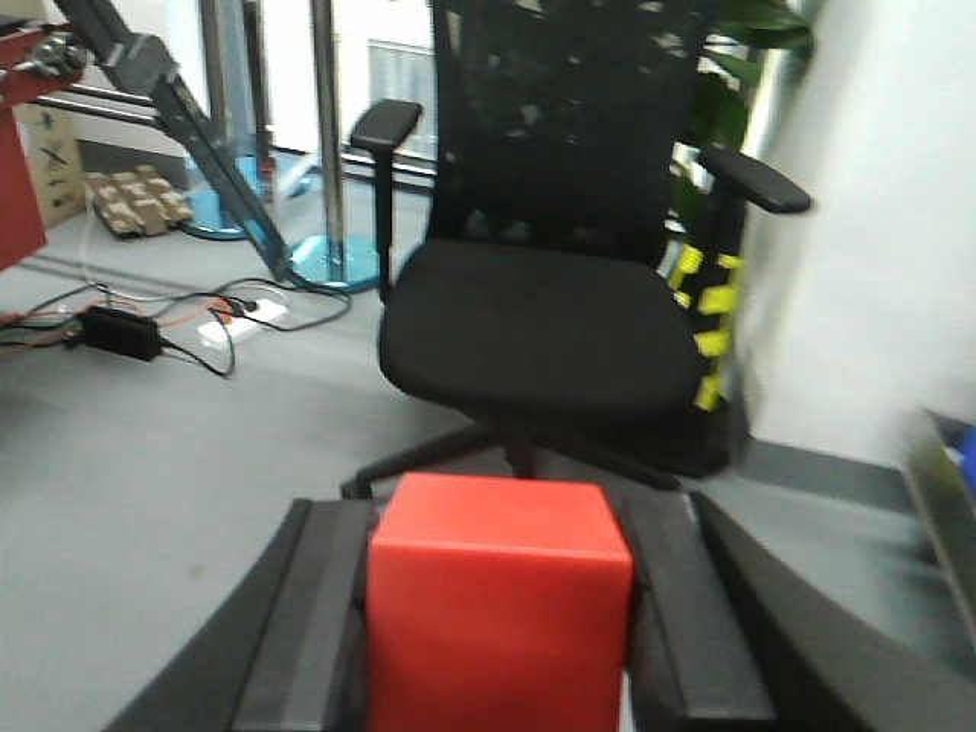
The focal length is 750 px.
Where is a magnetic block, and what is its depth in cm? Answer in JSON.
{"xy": [499, 578], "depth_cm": 8.9}
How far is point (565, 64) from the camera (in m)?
1.268
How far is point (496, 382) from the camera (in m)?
1.071
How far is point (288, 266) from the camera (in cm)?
200.7
